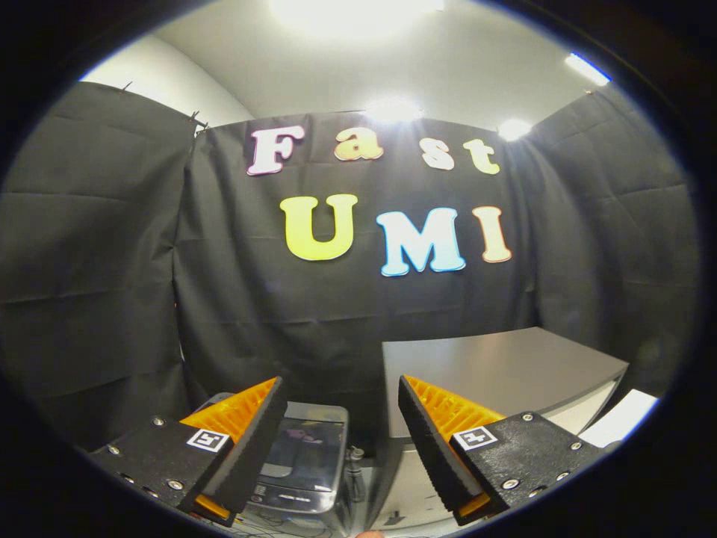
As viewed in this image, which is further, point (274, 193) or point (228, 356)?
point (274, 193)

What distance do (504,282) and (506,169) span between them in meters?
0.713

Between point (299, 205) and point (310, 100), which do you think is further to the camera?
point (310, 100)

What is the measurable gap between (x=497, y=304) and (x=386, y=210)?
0.678m

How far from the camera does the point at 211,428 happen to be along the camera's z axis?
7.0 cm

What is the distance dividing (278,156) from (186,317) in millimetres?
919

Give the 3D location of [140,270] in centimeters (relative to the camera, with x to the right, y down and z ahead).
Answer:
(-80.0, -0.4, 63.4)

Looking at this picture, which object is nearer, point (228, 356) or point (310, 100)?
point (228, 356)

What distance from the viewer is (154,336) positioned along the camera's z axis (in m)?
0.640

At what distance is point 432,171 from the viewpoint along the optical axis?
1.037 m

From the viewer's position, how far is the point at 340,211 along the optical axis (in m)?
1.008

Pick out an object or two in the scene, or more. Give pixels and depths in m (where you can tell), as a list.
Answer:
- washing machine (305,459)
- counter (497,373): 0.268 m

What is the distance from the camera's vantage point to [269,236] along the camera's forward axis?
0.965 metres

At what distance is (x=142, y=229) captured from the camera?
650mm

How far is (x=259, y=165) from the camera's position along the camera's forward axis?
0.975 meters

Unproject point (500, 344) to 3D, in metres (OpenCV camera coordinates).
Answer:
(0.269, 0.158, 0.384)

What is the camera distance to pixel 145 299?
0.637 metres

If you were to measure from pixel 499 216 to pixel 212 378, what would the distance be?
60.73 inches
